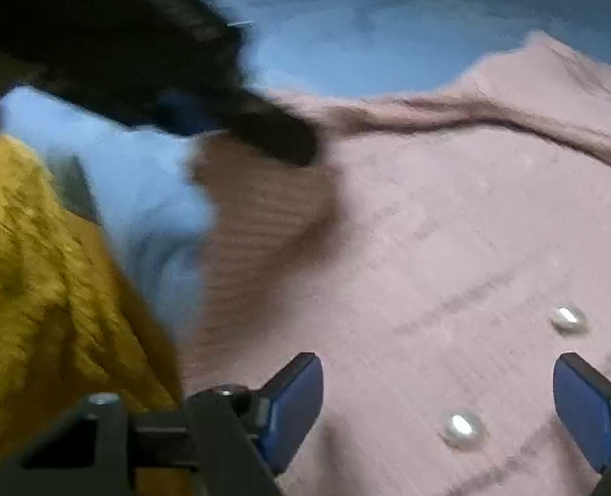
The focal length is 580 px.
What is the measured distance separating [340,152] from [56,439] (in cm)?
28.6

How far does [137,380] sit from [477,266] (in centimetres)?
16.6

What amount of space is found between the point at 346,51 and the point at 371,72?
7.5 cm

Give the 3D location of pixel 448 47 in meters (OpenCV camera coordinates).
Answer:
(0.142, -0.209, 0.557)

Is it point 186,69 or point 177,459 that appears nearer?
point 177,459

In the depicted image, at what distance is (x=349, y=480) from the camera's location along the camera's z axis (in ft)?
0.543

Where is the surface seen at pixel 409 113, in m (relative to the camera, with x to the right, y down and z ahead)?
(0.068, -0.090, 0.372)

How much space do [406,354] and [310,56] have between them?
0.427 metres

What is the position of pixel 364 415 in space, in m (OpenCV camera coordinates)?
(0.018, 0.055, 0.184)

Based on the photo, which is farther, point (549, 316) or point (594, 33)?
point (594, 33)

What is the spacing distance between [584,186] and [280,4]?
585 mm

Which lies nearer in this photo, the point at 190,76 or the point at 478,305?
the point at 190,76

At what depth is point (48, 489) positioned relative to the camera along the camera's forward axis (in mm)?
65

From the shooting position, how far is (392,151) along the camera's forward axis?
0.346 metres

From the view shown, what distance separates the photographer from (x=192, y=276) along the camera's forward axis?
0.850ft

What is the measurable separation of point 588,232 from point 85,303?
0.255m

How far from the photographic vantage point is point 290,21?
68.2 centimetres

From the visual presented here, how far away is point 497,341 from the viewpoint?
203 millimetres

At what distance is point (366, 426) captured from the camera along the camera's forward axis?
0.180 meters

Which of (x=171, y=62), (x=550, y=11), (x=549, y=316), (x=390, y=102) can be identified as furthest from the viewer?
(x=550, y=11)

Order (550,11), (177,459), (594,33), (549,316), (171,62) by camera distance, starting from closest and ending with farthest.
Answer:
(177,459) < (171,62) < (549,316) < (594,33) < (550,11)

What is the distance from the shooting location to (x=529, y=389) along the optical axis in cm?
18.2

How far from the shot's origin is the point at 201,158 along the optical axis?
0.715 ft
